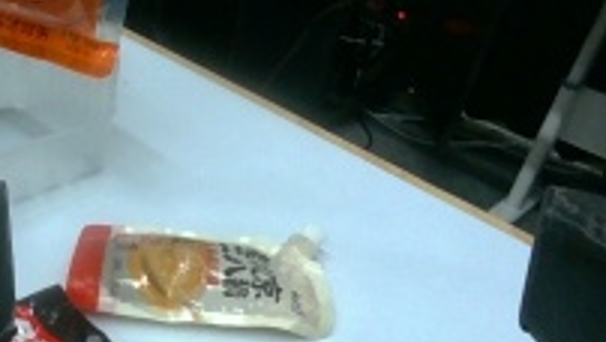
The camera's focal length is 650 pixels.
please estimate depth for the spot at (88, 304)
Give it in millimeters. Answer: 356
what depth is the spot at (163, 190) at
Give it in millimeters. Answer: 491
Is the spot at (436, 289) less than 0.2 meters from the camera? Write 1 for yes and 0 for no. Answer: 0
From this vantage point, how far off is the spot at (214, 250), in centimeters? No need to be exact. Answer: 41
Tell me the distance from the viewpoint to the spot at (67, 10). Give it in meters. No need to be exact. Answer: 0.36
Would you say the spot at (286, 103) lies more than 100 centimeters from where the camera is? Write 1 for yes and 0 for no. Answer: 1
